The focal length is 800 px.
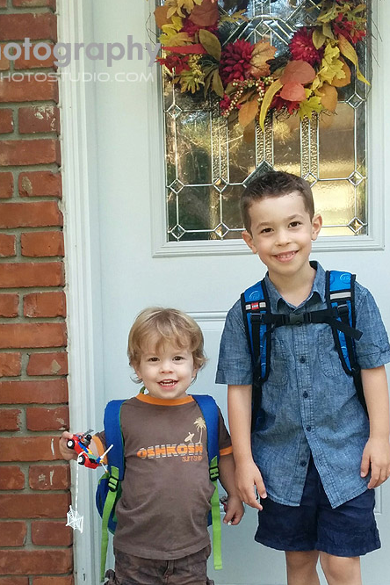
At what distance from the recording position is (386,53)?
258 cm

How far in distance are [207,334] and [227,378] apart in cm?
50

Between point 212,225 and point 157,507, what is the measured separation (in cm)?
97

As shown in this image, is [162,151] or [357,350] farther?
[162,151]

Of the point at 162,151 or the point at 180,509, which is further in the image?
the point at 162,151

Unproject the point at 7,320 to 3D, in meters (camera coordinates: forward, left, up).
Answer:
(2.50, 0.59, -0.09)

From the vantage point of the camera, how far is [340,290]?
2.08 m

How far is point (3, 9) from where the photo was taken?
249 cm

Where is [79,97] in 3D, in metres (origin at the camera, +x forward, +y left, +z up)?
(2.51, 0.36, 0.60)

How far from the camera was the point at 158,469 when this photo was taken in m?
2.16

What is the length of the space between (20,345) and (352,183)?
117 cm

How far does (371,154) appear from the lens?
2591 mm

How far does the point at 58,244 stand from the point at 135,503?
0.82 metres

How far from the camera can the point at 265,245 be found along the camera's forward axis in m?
2.06

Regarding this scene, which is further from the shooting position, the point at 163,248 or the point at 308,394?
the point at 163,248

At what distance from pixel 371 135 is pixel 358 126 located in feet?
0.19

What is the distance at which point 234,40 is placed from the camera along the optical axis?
259 centimetres

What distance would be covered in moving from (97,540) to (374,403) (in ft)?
3.47

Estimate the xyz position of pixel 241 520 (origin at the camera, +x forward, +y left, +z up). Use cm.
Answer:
(252, -15, -73)

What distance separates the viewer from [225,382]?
2133 mm

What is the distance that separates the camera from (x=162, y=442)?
217cm
